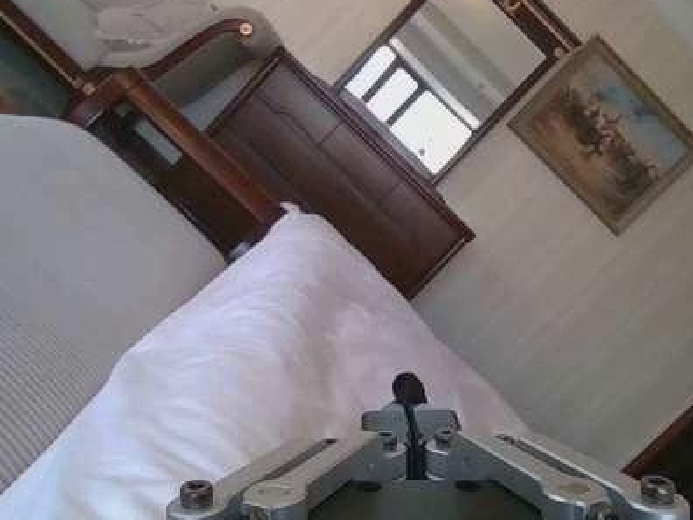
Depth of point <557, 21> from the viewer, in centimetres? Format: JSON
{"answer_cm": 322.2}

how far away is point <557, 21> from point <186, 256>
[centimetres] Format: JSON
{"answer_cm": 261.1}

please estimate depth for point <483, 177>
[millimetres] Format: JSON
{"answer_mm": 3416}

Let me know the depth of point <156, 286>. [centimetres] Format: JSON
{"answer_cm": 101.5}

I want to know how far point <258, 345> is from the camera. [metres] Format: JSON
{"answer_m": 0.636}

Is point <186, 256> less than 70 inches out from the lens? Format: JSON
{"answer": true}

